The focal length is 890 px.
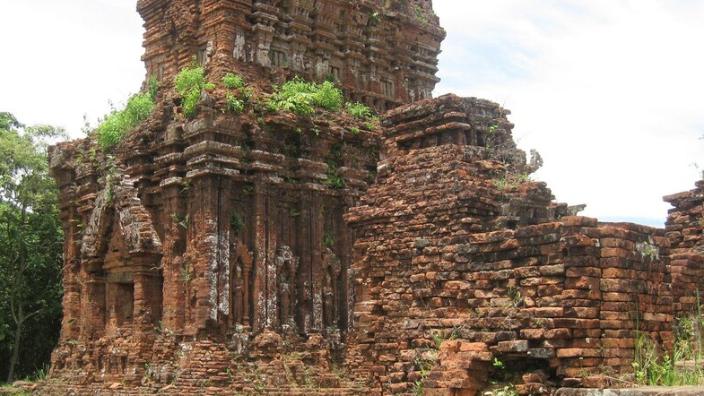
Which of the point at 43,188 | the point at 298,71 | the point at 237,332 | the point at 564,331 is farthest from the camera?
the point at 43,188

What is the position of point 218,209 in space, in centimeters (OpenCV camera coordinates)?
(-240, 20, 1594)

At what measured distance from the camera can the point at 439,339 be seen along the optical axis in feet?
28.8

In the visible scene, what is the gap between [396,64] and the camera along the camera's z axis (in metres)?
21.2

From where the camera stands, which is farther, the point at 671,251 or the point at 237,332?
the point at 237,332

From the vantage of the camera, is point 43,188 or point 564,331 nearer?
point 564,331

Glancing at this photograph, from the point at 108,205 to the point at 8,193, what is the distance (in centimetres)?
1168

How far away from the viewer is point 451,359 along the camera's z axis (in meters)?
8.29

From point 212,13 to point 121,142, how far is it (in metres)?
3.25

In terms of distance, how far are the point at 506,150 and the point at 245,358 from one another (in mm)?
6738

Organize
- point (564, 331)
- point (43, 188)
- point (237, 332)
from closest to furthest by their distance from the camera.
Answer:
point (564, 331) < point (237, 332) < point (43, 188)

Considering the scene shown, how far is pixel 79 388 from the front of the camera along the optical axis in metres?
17.4

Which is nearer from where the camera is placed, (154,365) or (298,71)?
(154,365)

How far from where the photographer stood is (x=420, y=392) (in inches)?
334

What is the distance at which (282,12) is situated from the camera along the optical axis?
19.0m

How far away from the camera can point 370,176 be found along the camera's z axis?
60.3 feet

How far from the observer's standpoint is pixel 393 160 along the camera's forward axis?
11431 mm

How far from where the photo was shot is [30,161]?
90.8ft

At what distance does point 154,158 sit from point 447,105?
8059mm

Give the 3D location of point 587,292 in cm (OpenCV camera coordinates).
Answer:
(200, 80, 767)

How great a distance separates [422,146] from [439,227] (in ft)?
4.75

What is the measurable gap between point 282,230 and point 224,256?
1.54 m

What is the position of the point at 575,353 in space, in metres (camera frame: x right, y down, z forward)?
(1.85, 1.29, 7.46)
